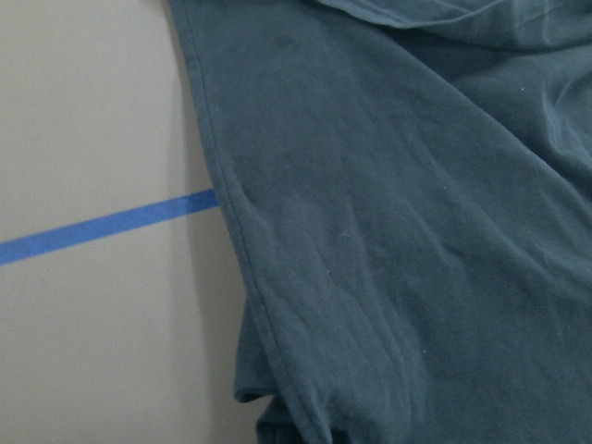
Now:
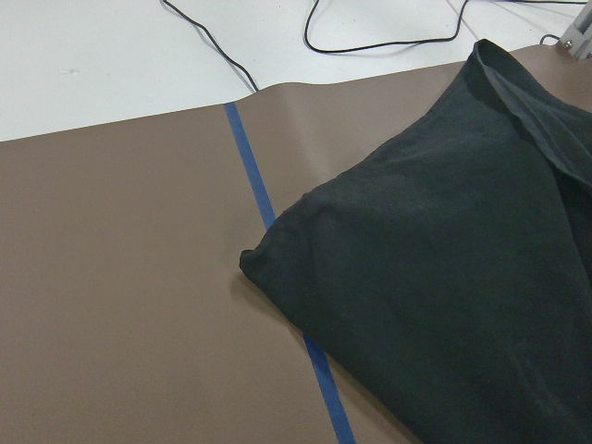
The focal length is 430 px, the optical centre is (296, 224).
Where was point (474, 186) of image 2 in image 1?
out of view
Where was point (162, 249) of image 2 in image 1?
out of view
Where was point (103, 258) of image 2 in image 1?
out of view
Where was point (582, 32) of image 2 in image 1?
out of view
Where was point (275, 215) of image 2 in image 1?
out of view
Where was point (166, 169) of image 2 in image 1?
out of view
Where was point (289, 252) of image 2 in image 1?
out of view
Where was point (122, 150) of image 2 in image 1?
out of view
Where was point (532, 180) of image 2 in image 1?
out of view
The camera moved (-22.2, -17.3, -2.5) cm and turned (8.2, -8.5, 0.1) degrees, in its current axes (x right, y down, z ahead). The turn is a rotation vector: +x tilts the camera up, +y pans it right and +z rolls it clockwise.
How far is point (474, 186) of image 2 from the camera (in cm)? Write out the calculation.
In image 1: out of view, so can't triangulate
Depth by eye ≈ 34.9 cm
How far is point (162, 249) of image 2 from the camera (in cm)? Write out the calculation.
In image 1: out of view, so can't triangulate
Depth by eye ≈ 30.9 cm
